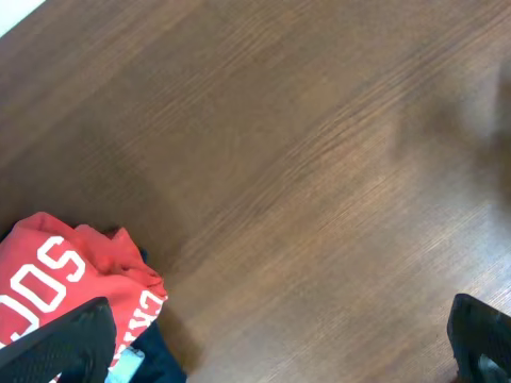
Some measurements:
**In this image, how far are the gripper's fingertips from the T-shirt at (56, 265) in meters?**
The T-shirt sits 0.344 m from the gripper's fingertips.

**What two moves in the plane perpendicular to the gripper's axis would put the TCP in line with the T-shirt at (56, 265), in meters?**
It's 0.231 m to the left and 0.147 m down.

